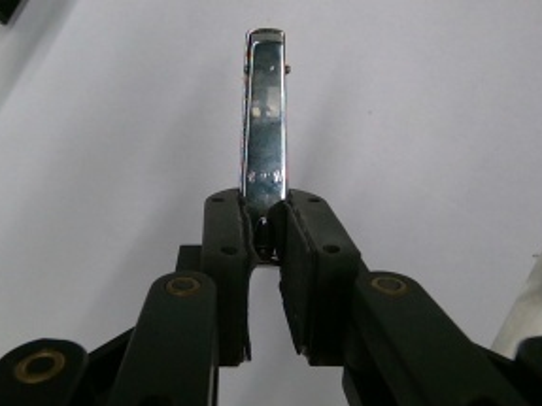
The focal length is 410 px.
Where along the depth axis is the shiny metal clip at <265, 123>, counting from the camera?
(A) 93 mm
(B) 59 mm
(A)
